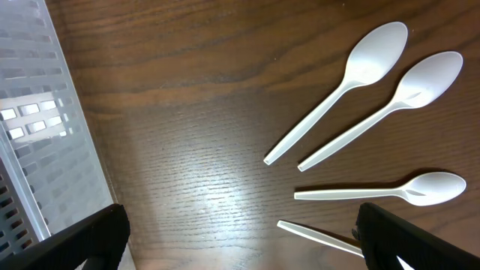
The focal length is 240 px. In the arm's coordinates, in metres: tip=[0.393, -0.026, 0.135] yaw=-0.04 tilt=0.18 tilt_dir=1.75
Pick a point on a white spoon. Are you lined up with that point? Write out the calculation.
White spoon: at (376, 53)
Spot straight below the gripper: (244, 132)
Offset right in the picture ≈ 0.110 m
Offset up in the picture ≈ 0.072 m
Picture right, in the arm's axes = (cos(yaw), sin(yaw)) = (cos(-0.04), sin(-0.04)) = (0.999, -0.040)
Picture up, in the arm's axes = (-sin(yaw), cos(yaw)) = (0.040, 0.999)
Move = offset right * picture right + offset up * picture up = 0.110 * (0.999, -0.040) + 0.072 * (0.040, 0.999) = (0.113, 0.068) m
Goal = tip + move = (0.393, -0.026) + (0.113, 0.068) = (0.506, 0.042) m
Length of the move = sqrt(0.113^2 + 0.068^2) = 0.132 m
Lined up (within 0.02 m)? 0.132 >= 0.02, so no
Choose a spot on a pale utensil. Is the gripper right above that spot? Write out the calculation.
Pale utensil: at (433, 187)
Spot straight below the gripper: (244, 132)
Offset right in the picture ≈ 0.187 m
Offset up in the picture ≈ -0.052 m
Picture right, in the arm's axes = (cos(yaw), sin(yaw)) = (cos(-0.04), sin(-0.04)) = (0.999, -0.040)
Picture up, in the arm's axes = (-sin(yaw), cos(yaw)) = (0.040, 0.999)
Move = offset right * picture right + offset up * picture up = 0.187 * (0.999, -0.040) + (-0.052) * (0.040, 0.999) = (0.185, -0.059) m
Goal = tip + move = (0.393, -0.026) + (0.185, -0.059) = (0.578, -0.085) m
Length of the move = sqrt(0.185^2 + (-0.059)^2) = 0.194 m
Lined up (within 0.02 m)? 0.194 >= 0.02, so no
